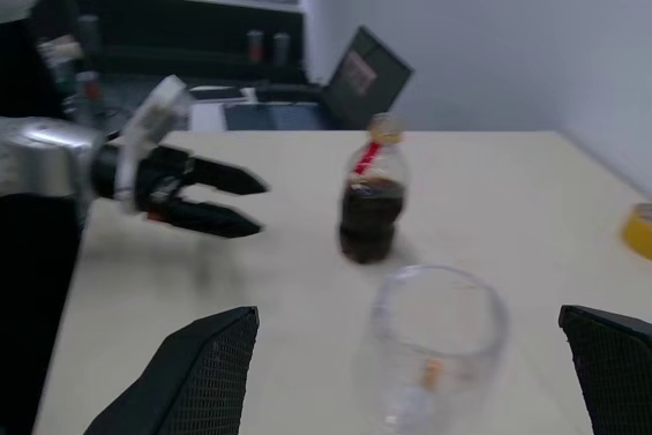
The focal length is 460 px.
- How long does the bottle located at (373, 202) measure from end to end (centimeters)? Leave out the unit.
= 14.7
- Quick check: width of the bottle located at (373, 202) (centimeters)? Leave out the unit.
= 5.7
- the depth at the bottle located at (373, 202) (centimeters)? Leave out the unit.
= 43.7
